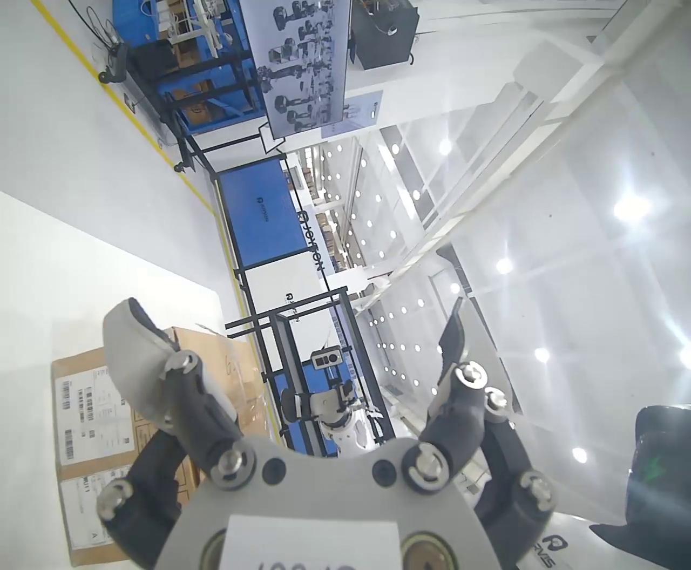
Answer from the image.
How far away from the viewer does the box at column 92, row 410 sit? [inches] It's roughly 10.9 inches from the lens.
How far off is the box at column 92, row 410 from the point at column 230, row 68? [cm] roughly 307.8 centimetres
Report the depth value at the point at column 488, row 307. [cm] Maybe 504.9 centimetres.
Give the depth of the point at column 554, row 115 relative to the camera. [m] Roughly 3.735 metres from the viewpoint.
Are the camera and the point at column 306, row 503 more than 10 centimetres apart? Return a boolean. False
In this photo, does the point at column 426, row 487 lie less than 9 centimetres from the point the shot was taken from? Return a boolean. True
